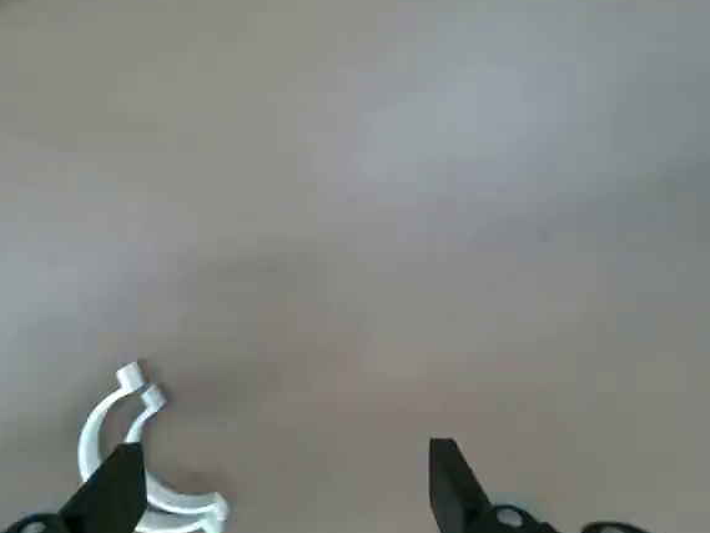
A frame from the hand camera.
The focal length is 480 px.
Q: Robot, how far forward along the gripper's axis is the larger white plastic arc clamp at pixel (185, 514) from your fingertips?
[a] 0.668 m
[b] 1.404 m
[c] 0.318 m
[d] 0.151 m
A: c
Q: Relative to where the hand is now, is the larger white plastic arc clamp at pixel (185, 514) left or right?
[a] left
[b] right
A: a
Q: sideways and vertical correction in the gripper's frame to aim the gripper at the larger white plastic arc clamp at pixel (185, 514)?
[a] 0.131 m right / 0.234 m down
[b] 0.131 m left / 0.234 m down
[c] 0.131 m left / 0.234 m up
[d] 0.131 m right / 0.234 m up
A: b
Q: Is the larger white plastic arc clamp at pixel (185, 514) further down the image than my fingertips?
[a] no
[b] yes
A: b
